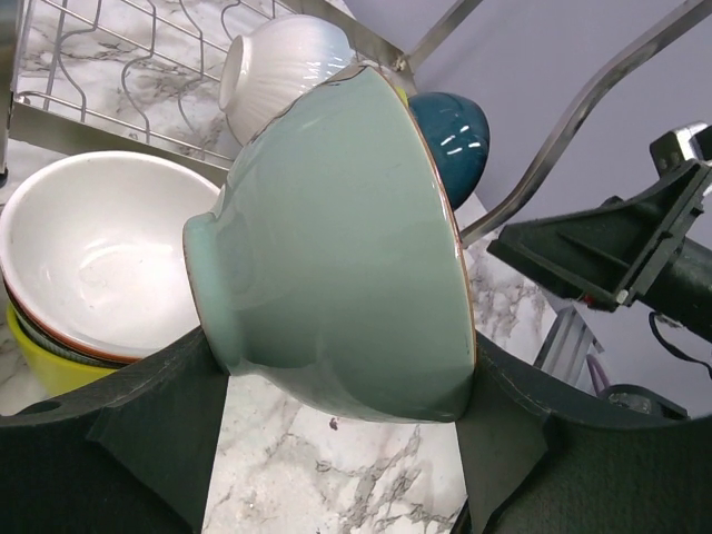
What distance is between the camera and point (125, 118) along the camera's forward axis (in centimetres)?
34.4

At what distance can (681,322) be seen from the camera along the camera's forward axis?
12.21 inches

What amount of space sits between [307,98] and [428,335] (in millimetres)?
68

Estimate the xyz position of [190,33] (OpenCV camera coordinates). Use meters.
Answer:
(-0.169, -0.238, 0.431)

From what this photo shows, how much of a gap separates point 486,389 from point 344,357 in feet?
0.11

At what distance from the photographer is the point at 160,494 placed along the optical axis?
3.63 inches

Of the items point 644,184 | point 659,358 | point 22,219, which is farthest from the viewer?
point 659,358

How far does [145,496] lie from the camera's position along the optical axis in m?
0.09

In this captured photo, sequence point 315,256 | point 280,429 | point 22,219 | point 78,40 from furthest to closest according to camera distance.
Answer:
1. point 78,40
2. point 280,429
3. point 22,219
4. point 315,256

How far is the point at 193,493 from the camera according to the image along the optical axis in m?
0.11

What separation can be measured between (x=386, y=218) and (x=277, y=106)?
224 millimetres

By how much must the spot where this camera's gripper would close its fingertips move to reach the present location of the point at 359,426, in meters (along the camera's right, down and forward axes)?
(0.007, 0.109, 0.211)

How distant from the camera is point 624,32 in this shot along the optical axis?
1.766ft

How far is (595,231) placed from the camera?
28.1 cm

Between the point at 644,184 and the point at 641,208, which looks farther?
the point at 644,184

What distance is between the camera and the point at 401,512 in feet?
1.14

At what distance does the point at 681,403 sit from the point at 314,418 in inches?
24.98

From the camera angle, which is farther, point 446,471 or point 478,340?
point 446,471

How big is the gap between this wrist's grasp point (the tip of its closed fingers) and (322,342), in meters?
0.05

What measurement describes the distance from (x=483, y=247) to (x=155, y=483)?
584mm

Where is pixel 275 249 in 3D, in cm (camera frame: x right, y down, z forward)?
(-2.0, -0.5, 10.3)

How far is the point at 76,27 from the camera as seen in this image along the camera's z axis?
35.2 centimetres

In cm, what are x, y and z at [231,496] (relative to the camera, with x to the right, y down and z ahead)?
(-8.1, 14.2, 27.5)

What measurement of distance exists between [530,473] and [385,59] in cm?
56.7

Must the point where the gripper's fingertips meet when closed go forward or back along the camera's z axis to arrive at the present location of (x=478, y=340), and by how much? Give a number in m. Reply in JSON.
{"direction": "back", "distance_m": 0.031}

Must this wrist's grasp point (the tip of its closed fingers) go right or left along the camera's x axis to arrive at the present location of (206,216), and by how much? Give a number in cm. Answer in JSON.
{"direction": "left", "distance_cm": 3.6}

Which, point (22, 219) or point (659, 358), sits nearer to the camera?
point (22, 219)
